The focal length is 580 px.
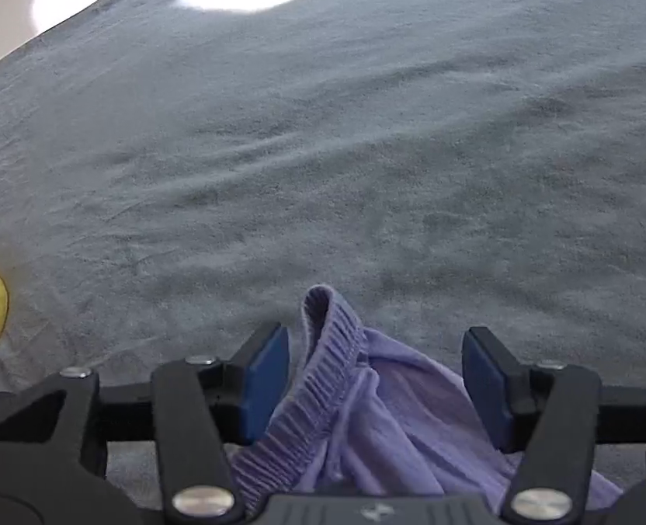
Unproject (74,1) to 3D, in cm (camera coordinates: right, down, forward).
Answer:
(-63.3, -62.6, 123.7)

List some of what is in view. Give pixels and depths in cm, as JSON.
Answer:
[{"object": "waistband", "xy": [326, 380], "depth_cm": 17.5}]

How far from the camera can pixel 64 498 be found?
5.6 centimetres

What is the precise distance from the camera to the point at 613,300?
201 millimetres

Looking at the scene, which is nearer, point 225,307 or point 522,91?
point 225,307

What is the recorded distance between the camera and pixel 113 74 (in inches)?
20.27

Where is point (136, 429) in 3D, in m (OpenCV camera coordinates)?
(-0.032, 0.029, 0.092)

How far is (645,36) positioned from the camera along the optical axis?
1.003ft

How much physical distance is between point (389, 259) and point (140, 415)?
0.177 m

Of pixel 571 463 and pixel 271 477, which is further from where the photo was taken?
pixel 271 477

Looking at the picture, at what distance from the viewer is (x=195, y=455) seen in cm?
6.9

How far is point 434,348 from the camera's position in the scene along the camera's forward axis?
0.215 m

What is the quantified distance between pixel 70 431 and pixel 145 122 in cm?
39.0

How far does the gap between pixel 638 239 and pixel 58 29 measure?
2.410 feet

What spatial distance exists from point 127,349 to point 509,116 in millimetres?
230

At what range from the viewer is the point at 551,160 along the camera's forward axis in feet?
0.858

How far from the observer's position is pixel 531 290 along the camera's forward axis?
0.715 feet

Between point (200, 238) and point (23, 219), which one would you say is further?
point (23, 219)
